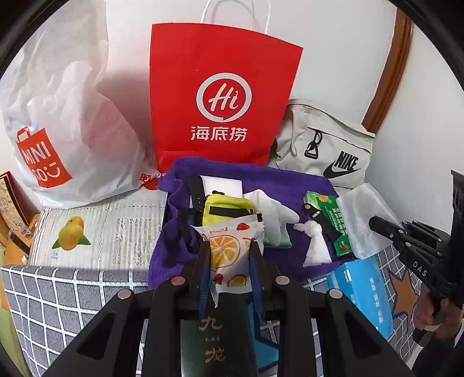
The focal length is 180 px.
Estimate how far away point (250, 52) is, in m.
0.183
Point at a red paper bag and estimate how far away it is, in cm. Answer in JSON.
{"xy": [221, 84], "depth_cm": 21.8}
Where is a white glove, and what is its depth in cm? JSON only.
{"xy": [318, 255], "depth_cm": 24.5}
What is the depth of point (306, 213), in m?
0.303
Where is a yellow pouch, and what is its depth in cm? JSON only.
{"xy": [221, 207], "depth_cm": 23.0}
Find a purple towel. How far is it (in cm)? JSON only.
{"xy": [287, 186], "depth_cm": 35.2}
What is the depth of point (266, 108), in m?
0.261
